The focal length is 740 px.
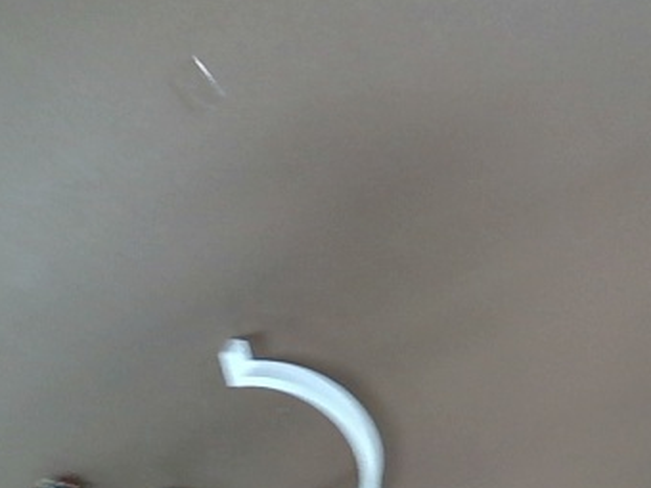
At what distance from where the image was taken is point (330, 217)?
47.7 cm

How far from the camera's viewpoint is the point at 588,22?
412mm

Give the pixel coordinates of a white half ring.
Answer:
(368, 464)

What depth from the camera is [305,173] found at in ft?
1.545

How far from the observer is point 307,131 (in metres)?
0.462

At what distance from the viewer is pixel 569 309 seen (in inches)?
18.45

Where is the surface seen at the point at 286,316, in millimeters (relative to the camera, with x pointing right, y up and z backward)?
(-25, -50, -506)

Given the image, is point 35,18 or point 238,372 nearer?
point 35,18

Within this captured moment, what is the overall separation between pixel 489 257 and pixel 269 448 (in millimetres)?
217

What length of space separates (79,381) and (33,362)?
34 mm

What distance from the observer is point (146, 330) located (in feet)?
1.731

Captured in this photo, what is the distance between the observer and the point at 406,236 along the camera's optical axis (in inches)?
18.60

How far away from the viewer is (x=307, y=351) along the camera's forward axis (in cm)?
51.2

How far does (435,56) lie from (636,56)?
0.377ft

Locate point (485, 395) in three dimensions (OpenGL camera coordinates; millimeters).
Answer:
(111, -105, -499)

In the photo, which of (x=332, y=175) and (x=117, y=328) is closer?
(x=332, y=175)

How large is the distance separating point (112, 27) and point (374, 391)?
281 millimetres

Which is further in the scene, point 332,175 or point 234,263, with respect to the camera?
point 234,263
